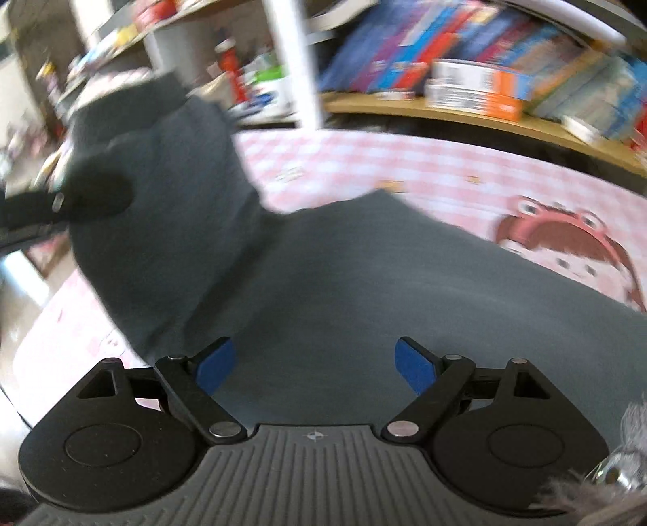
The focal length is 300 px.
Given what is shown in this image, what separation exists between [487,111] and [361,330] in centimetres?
40.1

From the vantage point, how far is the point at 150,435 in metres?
0.049

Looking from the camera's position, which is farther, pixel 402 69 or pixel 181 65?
pixel 181 65

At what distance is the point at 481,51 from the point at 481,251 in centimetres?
37.3

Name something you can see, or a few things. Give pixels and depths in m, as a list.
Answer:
- sweater [384, 291]: 0.212 m

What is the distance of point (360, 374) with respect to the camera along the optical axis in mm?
171

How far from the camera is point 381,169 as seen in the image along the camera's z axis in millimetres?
355

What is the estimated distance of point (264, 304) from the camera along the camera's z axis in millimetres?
214

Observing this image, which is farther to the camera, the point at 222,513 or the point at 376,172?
the point at 376,172

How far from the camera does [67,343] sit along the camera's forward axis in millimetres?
255

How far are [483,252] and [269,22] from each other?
76.6 cm

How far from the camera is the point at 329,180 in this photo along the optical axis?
1.170 ft

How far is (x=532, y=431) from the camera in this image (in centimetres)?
4.6

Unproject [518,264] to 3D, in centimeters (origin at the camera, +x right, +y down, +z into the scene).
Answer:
(16.3, -0.3, 19.9)

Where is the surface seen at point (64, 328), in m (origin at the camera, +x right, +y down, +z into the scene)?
(-0.306, 0.073, 0.273)

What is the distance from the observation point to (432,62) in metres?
0.379

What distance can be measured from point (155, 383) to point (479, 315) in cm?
19.6

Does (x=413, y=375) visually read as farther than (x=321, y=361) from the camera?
No
